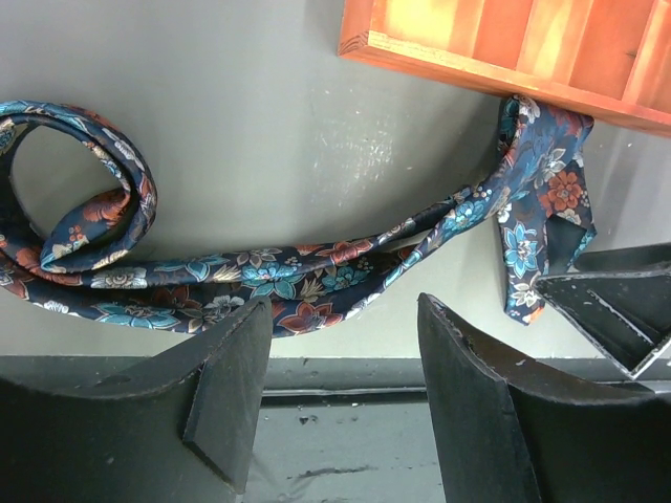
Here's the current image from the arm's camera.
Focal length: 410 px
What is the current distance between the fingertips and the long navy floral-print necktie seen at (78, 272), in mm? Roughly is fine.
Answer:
Around 145 mm to the long navy floral-print necktie seen at (78, 272).
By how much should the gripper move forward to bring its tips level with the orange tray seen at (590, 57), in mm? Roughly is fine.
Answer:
Approx. 197 mm.
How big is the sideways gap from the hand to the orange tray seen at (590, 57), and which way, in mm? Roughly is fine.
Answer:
It's 166 mm right.
